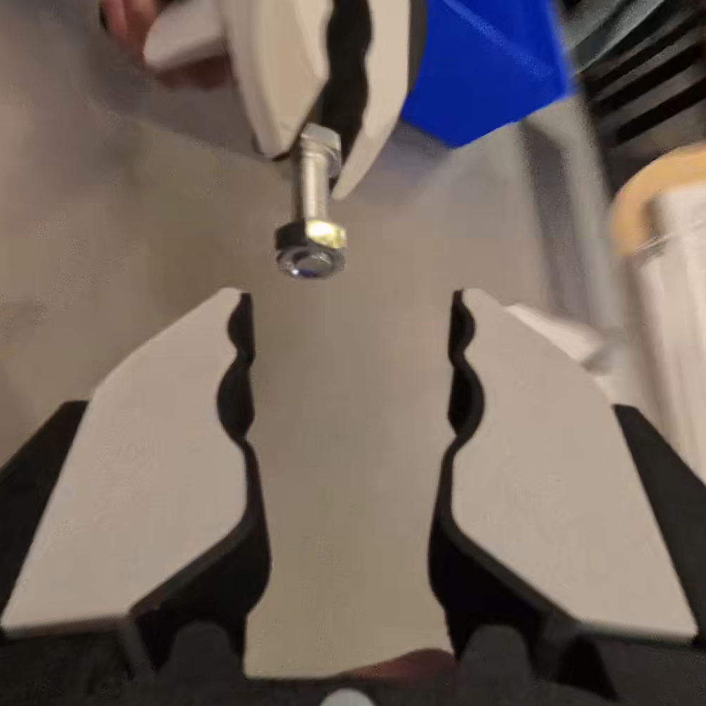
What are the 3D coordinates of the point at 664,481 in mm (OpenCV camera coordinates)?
(43, 18, 79)

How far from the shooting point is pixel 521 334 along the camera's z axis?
0.356 ft

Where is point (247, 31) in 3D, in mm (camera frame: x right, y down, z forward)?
(-25, -76, 131)

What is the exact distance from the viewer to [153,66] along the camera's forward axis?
0.16m

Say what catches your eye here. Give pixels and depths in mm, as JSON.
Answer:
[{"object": "bolt", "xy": [312, 184], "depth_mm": 138}]

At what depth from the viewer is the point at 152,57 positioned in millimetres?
160

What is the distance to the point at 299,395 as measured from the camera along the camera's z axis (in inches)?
12.19

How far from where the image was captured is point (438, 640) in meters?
0.33

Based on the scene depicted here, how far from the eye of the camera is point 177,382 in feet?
0.31

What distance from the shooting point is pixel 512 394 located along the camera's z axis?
9.4cm

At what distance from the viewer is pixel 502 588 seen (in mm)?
67

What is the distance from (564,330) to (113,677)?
522 millimetres
